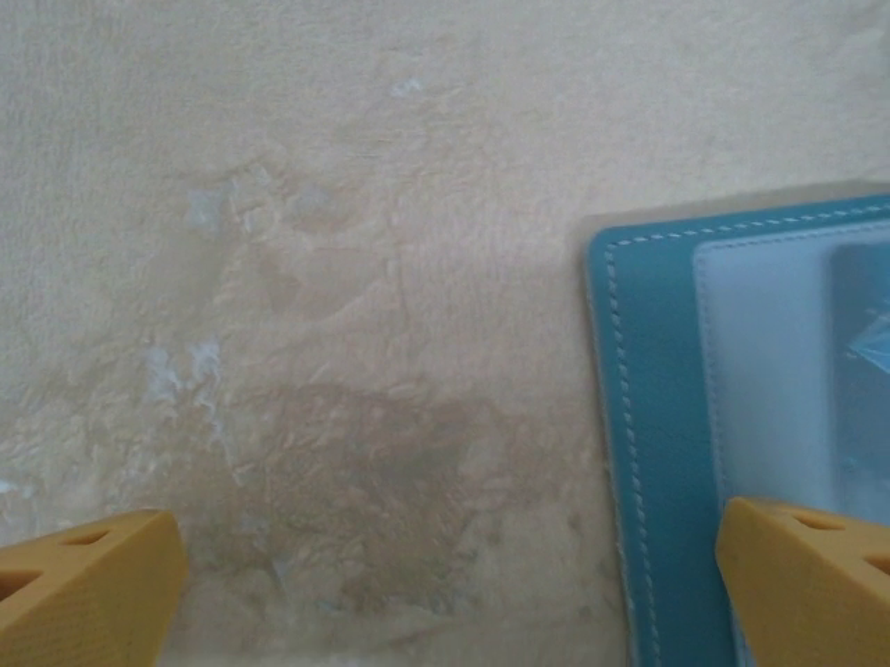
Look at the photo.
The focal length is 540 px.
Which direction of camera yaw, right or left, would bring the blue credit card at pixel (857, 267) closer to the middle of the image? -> right
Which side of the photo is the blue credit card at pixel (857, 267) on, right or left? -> right
